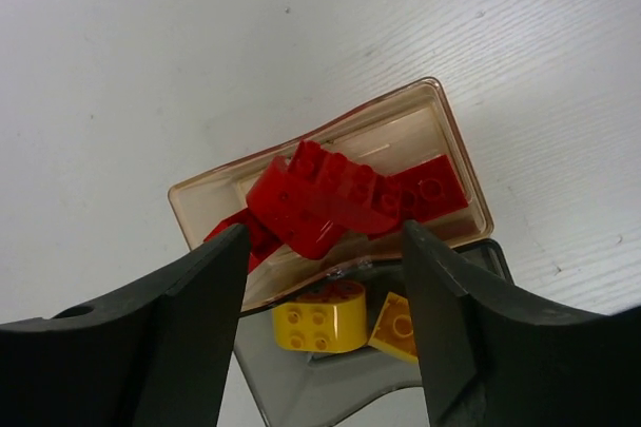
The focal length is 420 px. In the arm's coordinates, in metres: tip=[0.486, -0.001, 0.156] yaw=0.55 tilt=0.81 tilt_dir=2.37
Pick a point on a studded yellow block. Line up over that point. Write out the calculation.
Studded yellow block: at (324, 321)
Going straight down, the gripper lands at: (382, 187)
Offset right in the image ≈ -0.029 m
Offset up in the image ≈ -0.075 m
Image right, in the arm's axes = (cos(yaw), sin(yaw)) = (cos(0.55), sin(0.55)) = (0.853, 0.523)
Image up, in the arm's axes = (-sin(yaw), cos(yaw)) = (-0.523, 0.853)
Move = offset right * image right + offset up * image up = -0.029 * (0.853, 0.523) + (-0.075) * (-0.523, 0.853) = (0.014, -0.079) m
Goal = tip + move = (0.486, -0.001) + (0.014, -0.079) = (0.500, -0.080) m
Length of the move = sqrt(0.014^2 + (-0.079)^2) = 0.080 m
Lined up to begin with (within 0.02 m)? 0.080 >= 0.02, so no
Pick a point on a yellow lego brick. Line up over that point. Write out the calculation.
Yellow lego brick: at (392, 337)
Going straight down, the gripper lands at: (382, 187)
Offset right in the image ≈ 0.011 m
Offset up in the image ≈ -0.085 m
Image right, in the arm's axes = (cos(yaw), sin(yaw)) = (cos(0.55), sin(0.55)) = (0.853, 0.523)
Image up, in the arm's axes = (-sin(yaw), cos(yaw)) = (-0.523, 0.853)
Move = offset right * image right + offset up * image up = 0.011 * (0.853, 0.523) + (-0.085) * (-0.523, 0.853) = (0.054, -0.067) m
Goal = tip + move = (0.486, -0.001) + (0.054, -0.067) = (0.540, -0.068) m
Length of the move = sqrt(0.054^2 + (-0.067)^2) = 0.086 m
Lined up to begin with (within 0.02 m)? 0.086 >= 0.02, so no
